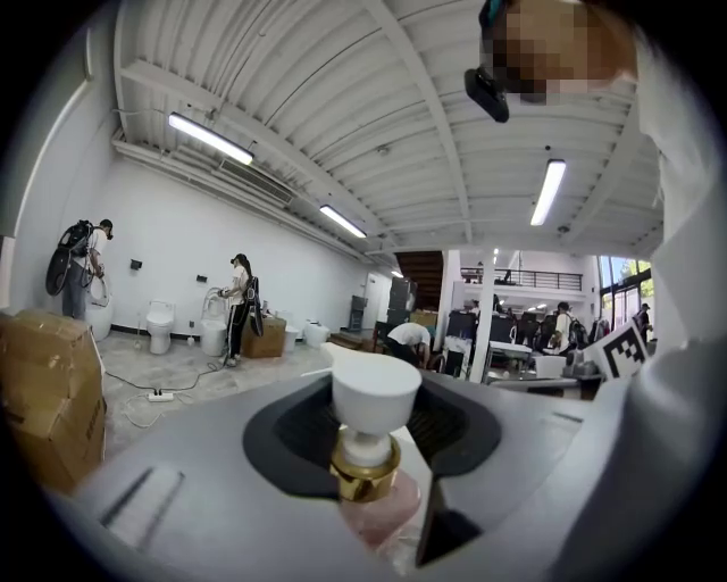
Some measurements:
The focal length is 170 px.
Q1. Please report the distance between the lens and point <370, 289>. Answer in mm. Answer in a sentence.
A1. Along the camera's viewing axis, point <370, 289> is 5999 mm out.

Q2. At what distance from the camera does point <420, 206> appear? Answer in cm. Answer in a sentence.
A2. Point <420, 206> is at a depth of 260.4 cm.

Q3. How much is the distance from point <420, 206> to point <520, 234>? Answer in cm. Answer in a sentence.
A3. The actual distance between point <420, 206> and point <520, 234> is close to 208.1 cm.

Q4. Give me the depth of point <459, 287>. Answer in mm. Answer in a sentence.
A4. The distance from the camera to point <459, 287> is 4476 mm.

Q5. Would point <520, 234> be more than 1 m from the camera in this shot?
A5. Yes

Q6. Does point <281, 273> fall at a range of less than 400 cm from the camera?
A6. Yes

